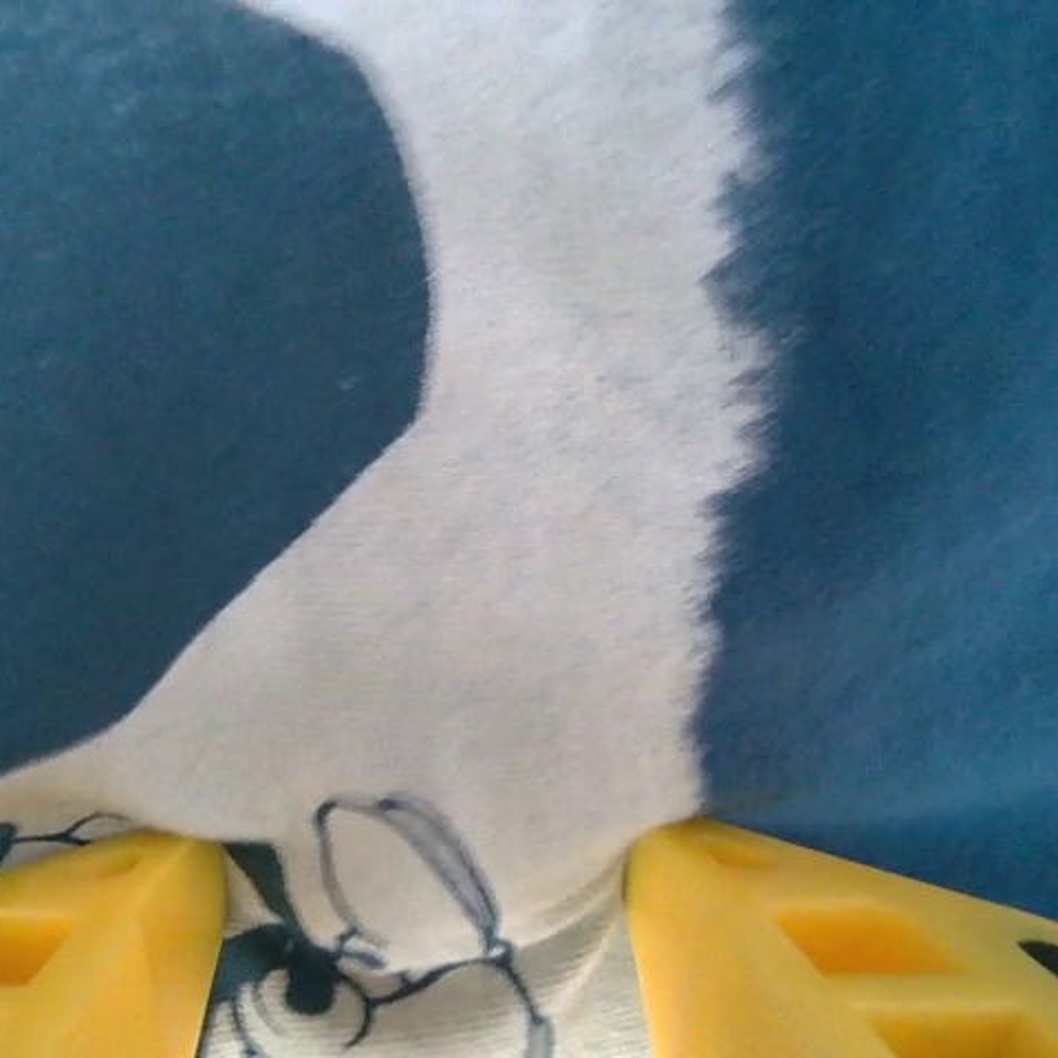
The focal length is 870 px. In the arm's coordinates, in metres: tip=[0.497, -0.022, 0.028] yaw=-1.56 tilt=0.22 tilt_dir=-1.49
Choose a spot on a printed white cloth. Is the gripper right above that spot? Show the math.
Printed white cloth: pixel (514, 660)
Where the gripper would land: (420, 859)
Error right in the picture ≈ 0.007 m
Error up in the picture ≈ 0.028 m
Picture right, in the arm's axes = (cos(yaw), sin(yaw)) = (cos(-1.56), sin(-1.56)) = (0.011, -1.000)
Picture up, in the arm's axes = (-sin(yaw), cos(yaw)) = (1.000, 0.011)
Move = error right × picture right + error up × picture up = 0.007 × (0.011, -1.000) + 0.028 × (1.000, 0.011) = (0.028, -0.007) m
Goal = tip + move = (0.497, -0.022) + (0.028, -0.007) = (0.525, -0.029) m
Length of the move = √(0.028² + (-0.007)²) = 0.029 m
Lined up (within 0.02 m)? 0.029 ≥ 0.02, so no
